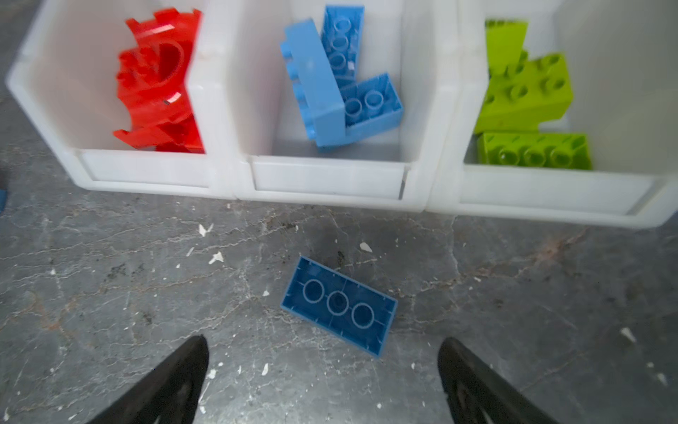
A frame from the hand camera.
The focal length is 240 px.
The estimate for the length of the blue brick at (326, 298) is 0.064 m.
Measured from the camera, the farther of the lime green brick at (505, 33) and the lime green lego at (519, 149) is the lime green lego.
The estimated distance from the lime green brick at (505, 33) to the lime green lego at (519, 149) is 0.069 m.
